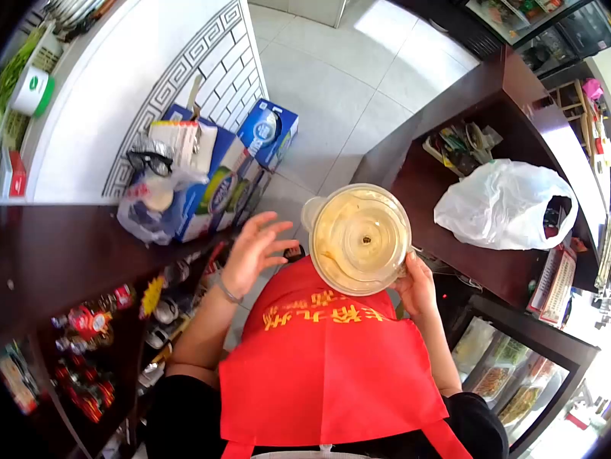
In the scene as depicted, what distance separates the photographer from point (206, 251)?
72.2 centimetres

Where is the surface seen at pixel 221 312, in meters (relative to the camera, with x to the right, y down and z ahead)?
(-0.134, 0.131, 0.337)

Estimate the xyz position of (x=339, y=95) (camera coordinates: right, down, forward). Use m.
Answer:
(0.204, -0.835, 1.278)

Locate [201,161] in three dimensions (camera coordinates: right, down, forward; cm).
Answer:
(-23.7, -15.1, 47.7)

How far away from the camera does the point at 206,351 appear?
0.316 m

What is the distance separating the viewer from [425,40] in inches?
47.73

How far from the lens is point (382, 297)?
1.716ft

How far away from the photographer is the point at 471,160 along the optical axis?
480mm

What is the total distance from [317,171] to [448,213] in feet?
3.030

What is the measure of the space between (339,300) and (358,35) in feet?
5.568

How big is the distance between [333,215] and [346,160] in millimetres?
1056

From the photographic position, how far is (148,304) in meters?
0.387

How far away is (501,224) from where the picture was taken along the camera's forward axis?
40.0 centimetres

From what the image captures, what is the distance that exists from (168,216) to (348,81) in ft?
4.326

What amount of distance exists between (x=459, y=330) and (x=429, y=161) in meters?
1.016

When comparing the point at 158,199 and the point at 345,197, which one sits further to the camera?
the point at 158,199

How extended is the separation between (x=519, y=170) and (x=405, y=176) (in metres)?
0.325

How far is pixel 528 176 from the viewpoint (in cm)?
27.1

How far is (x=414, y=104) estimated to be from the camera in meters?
1.272
